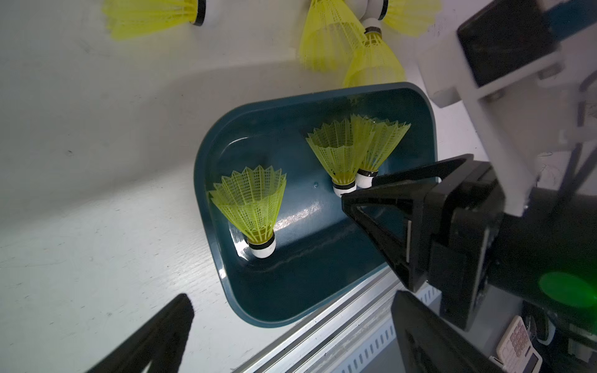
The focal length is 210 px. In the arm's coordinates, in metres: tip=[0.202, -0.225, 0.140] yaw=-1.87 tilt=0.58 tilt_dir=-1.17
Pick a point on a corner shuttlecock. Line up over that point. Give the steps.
Corner shuttlecock: at (390, 131)
Going straight down, the gripper lands at: (246, 236)
Error right in the image: about 0.139 m
Error up in the image: about 0.087 m
Image right, in the arm's axes = (cos(yaw), sin(yaw)) = (cos(-1.87), sin(-1.87)) = (-0.295, -0.956)
Image up, in the arm's axes = (-sin(yaw), cos(yaw)) = (0.956, -0.295)
Move = error right * image right + error up * image up = 0.139 * (-0.295, -0.956) + 0.087 * (0.956, -0.295) = (0.042, -0.159) m
New position = tip + move = (0.202, -0.225) + (0.042, -0.159) = (0.244, -0.384) m
Length of the move = sqrt(0.042^2 + (-0.159)^2) = 0.164 m
Lined up before moving (within 0.02 m)? 0.164 >= 0.02, so no
